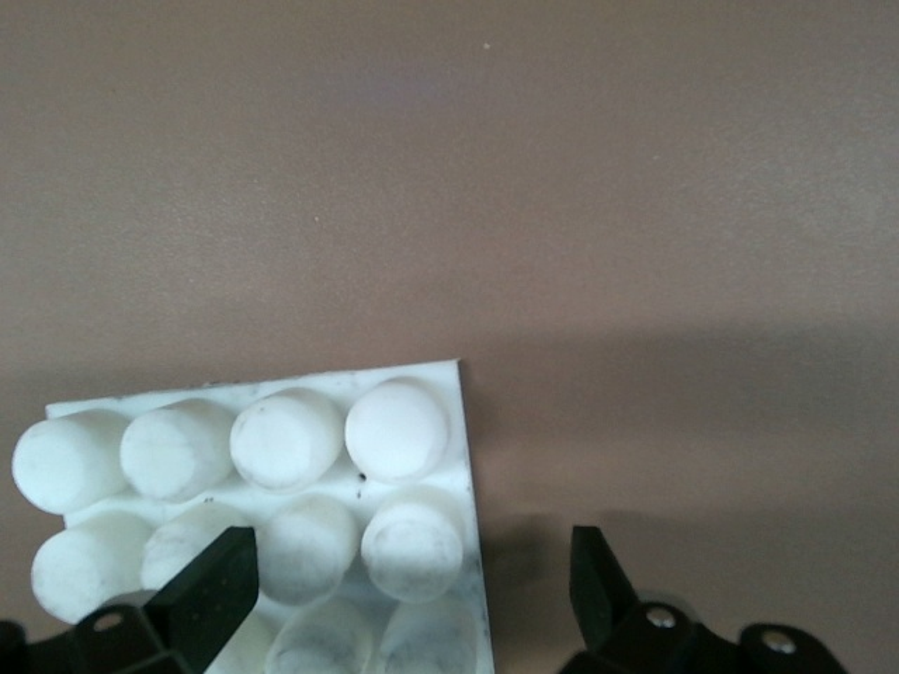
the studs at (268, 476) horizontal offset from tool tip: Left 0.038 metres.
